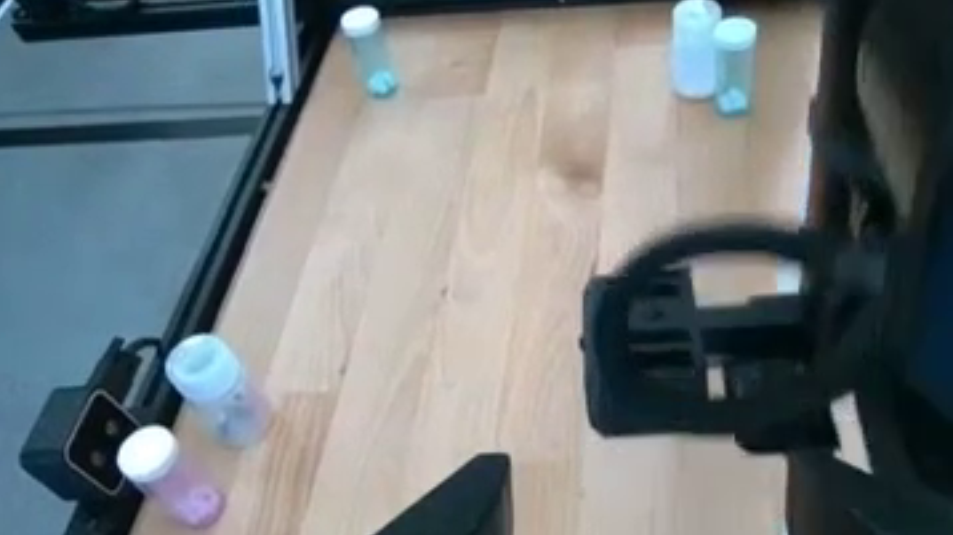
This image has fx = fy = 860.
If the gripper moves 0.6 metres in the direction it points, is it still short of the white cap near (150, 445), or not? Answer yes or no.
No.
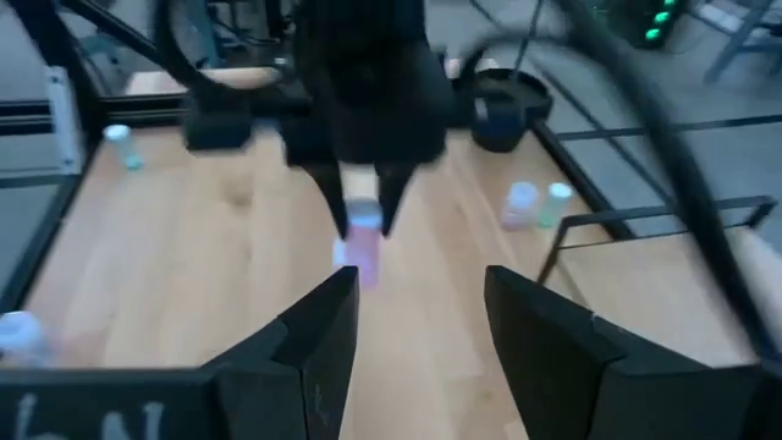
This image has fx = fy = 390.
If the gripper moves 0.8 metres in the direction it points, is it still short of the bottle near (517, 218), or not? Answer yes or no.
No.
